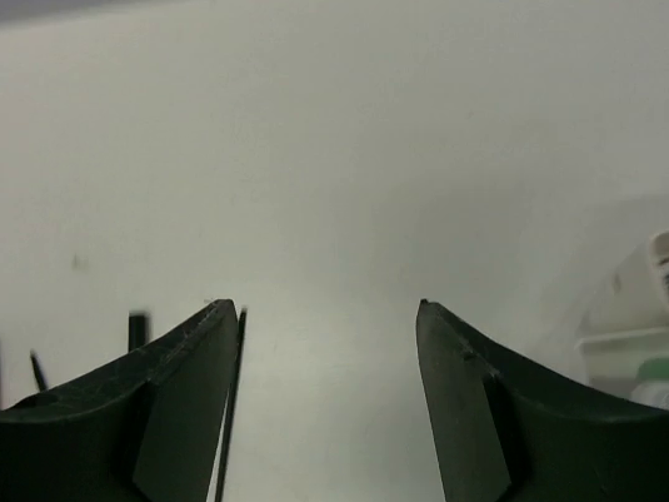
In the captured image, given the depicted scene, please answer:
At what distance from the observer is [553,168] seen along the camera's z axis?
0.394m

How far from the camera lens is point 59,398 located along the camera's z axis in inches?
2.95

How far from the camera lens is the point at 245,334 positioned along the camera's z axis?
1.253ft

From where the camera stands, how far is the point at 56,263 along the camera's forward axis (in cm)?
41.0

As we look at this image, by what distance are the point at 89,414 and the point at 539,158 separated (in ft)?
1.311

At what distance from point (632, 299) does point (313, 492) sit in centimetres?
24.2

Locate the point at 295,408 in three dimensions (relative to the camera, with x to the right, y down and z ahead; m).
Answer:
(-0.029, 0.116, 0.365)

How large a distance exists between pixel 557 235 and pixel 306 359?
0.701 feet

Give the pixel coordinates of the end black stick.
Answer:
(229, 418)

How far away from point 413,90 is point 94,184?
0.290 m

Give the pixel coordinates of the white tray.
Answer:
(642,318)

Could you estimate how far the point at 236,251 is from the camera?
0.400 meters

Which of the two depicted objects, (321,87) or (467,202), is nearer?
(467,202)

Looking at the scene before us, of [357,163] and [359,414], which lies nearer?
[359,414]

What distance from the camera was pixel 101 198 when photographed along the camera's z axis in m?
0.422

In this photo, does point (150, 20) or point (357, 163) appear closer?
point (357, 163)

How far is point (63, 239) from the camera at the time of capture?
0.415 m

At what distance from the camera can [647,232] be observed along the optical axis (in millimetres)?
376

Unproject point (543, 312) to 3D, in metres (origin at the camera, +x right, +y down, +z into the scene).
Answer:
(0.155, 0.045, 0.368)
